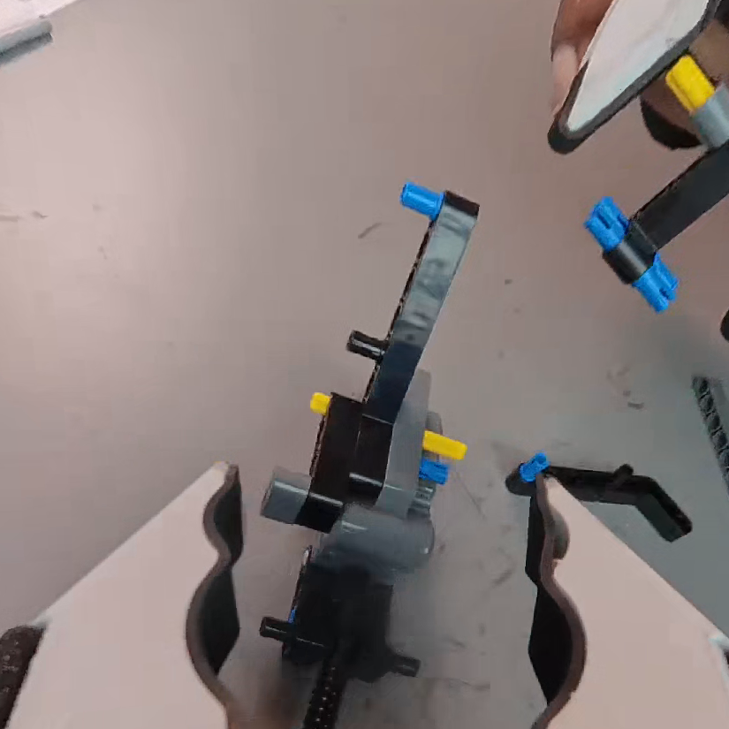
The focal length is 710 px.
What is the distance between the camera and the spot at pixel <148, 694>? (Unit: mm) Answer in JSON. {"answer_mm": 76}
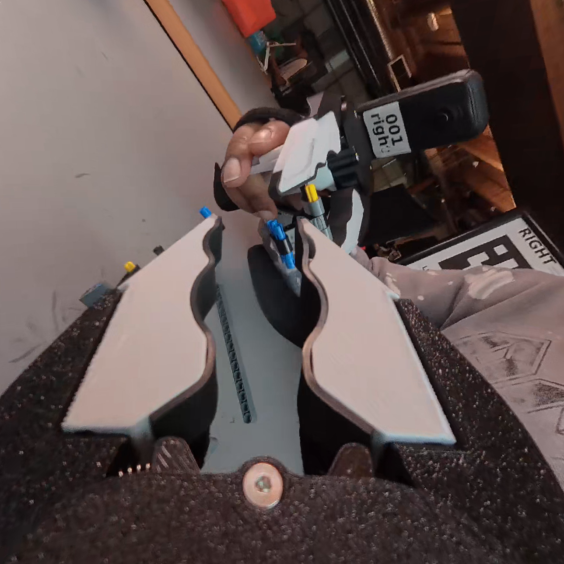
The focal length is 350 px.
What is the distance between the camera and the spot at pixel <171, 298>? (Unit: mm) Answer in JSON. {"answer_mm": 91}
